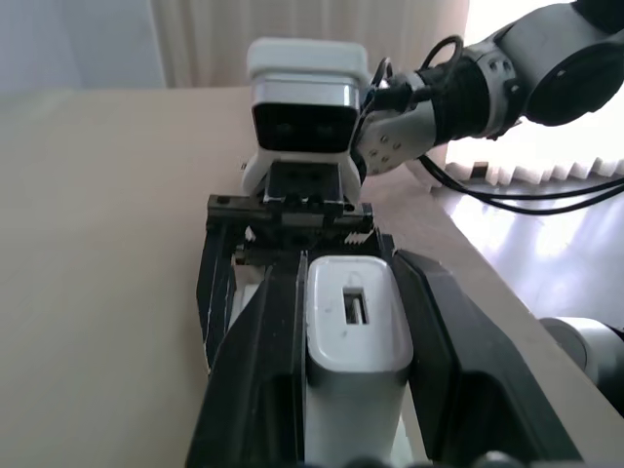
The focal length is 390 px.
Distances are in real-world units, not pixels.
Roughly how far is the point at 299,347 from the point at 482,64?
0.865 ft

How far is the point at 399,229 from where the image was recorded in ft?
0.931

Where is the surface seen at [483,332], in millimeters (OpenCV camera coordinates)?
(31, 18, 68)

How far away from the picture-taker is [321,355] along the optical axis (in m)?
0.075

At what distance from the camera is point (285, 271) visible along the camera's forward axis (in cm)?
9.0

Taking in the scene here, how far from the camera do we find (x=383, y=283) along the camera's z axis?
0.093m

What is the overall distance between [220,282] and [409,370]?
0.109 m

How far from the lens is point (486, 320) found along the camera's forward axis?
71 mm

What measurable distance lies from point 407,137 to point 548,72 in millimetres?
98

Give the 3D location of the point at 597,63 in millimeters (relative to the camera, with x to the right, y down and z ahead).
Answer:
(183, -110, 242)

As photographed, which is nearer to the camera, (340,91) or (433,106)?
(340,91)

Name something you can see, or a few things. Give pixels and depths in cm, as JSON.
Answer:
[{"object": "white charger", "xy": [352, 327], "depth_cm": 8.1}]

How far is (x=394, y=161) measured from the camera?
28.1 centimetres

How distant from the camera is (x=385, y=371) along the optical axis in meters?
0.073

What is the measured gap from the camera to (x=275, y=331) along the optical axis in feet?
0.229

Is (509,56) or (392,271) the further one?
(509,56)

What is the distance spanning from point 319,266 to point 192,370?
115 millimetres

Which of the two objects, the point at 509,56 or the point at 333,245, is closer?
the point at 333,245
